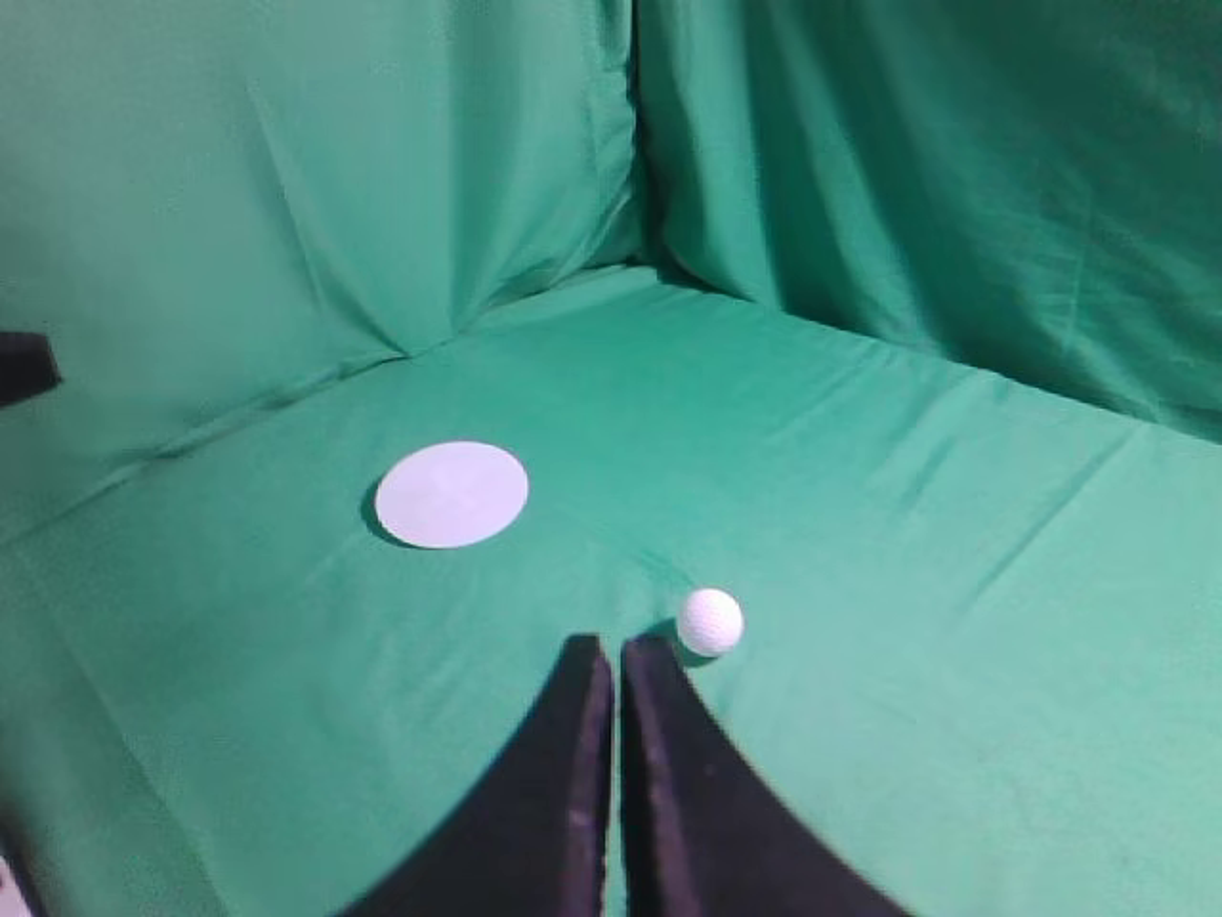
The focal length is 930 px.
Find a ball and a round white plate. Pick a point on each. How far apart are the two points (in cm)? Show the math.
Ball: pixel (711, 621), depth ≈ 54.9 cm
Round white plate: pixel (451, 495), depth ≈ 74.8 cm
Gap across the image ≈ 19.6 cm
Depth gap = 74.8 - 54.9 = 19.9 cm
Distance = sqrt(gap across the image^2 + depth gap^2) = sqrt(19.6^2 + 19.9^2) = 27.9 cm
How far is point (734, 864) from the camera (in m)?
0.069
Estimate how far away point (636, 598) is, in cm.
62.4
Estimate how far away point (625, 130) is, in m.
1.013
